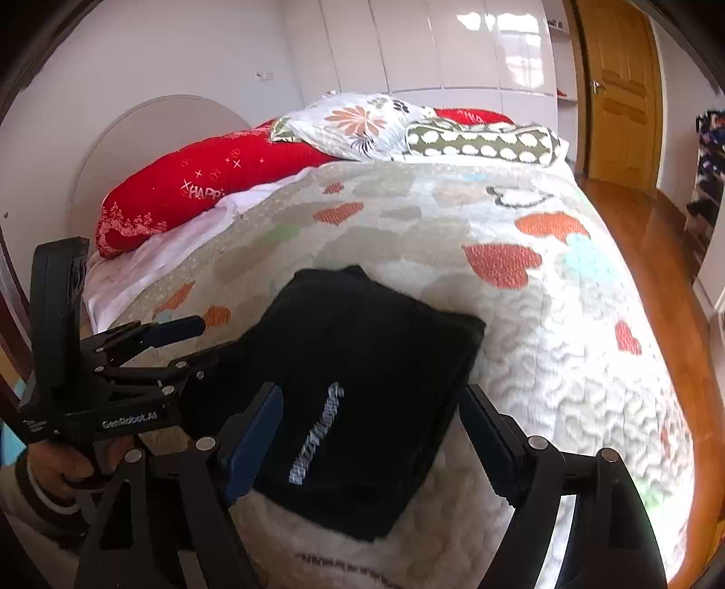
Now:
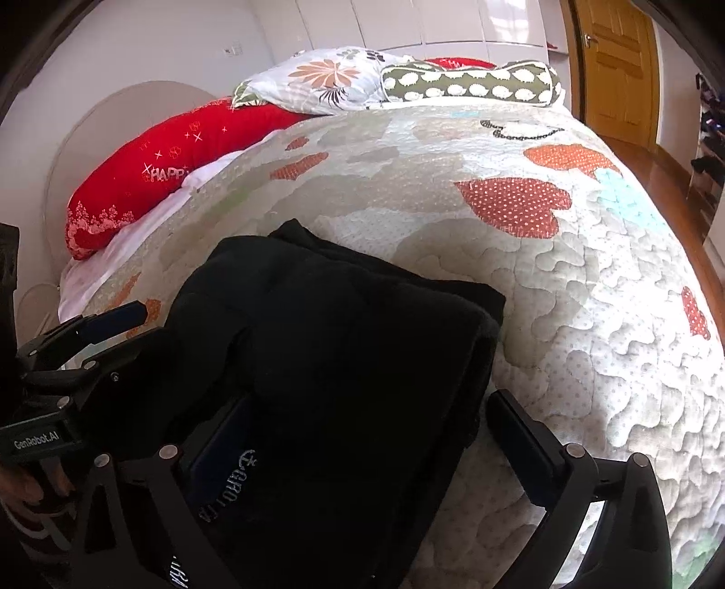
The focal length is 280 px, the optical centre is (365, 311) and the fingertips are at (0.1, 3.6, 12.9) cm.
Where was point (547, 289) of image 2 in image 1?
[513, 320]
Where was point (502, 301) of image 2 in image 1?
[484, 326]
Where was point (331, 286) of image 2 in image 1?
[389, 310]
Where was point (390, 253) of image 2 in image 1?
[417, 293]
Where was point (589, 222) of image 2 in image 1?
[552, 277]
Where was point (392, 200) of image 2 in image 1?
[417, 255]
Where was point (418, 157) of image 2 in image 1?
[436, 221]
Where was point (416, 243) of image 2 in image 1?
[434, 288]
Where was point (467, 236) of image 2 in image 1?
[467, 286]
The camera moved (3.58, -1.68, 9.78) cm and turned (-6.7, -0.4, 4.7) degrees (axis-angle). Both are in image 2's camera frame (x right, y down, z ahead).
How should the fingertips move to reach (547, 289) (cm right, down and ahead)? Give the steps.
In image 1: (513, 320)
Lens distortion: too large to triangulate
Depth ≈ 12.8 cm
Right of the camera ≈ 9.8 cm
Down from the camera ≈ -1.2 cm
From the fingertips = (right, down, depth) − fingertips = (9.8, -1.2, 12.8) − (0.1, 3.6, 12.9) = (9.7, -4.8, -0.1) cm
Between the fingers? no
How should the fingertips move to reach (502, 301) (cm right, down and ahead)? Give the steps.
In image 1: (484, 326)
Lens distortion: too large to triangulate
Depth ≈ 12.5 cm
Right of the camera ≈ 6.7 cm
Down from the camera ≈ -0.5 cm
From the fingertips = (right, down, depth) − fingertips = (6.7, -0.5, 12.5) − (0.1, 3.6, 12.9) = (6.6, -4.1, -0.4) cm
Between the fingers? no
